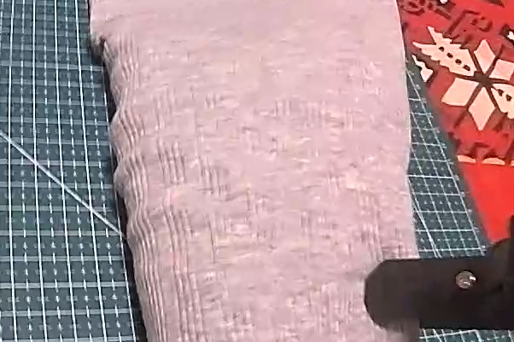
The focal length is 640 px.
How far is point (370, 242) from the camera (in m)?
0.205
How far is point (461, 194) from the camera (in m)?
0.302
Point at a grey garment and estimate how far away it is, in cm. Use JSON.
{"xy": [257, 74], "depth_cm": 22.6}
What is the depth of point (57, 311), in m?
0.205
